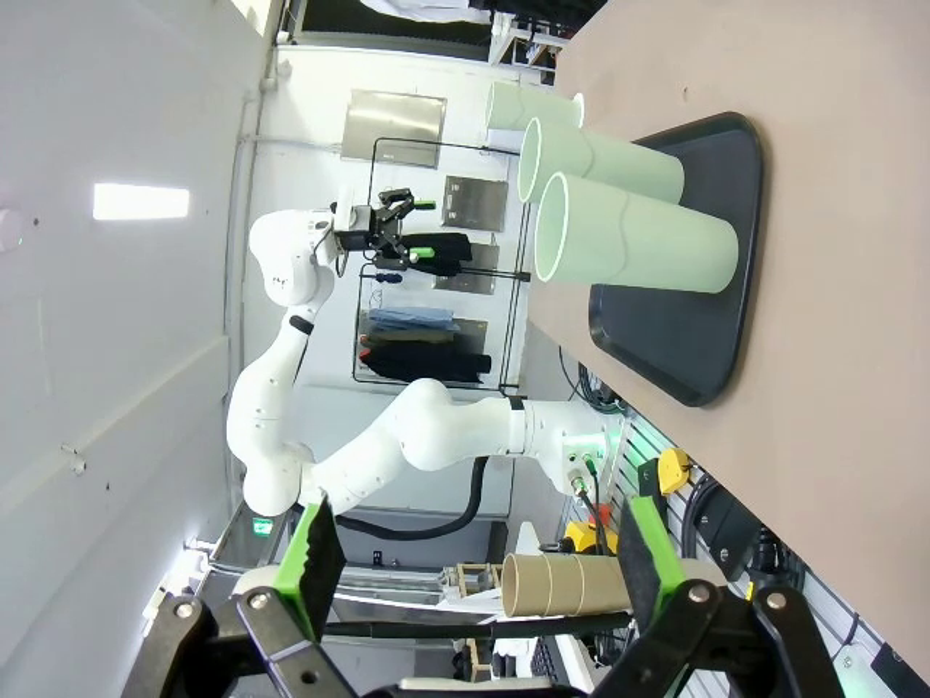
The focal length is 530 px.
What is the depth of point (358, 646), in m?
2.876
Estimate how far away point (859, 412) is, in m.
0.258
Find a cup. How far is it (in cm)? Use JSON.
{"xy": [602, 233], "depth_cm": 36.9}
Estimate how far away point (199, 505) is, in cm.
350.6
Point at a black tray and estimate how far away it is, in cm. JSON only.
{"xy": [676, 338], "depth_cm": 49.2}
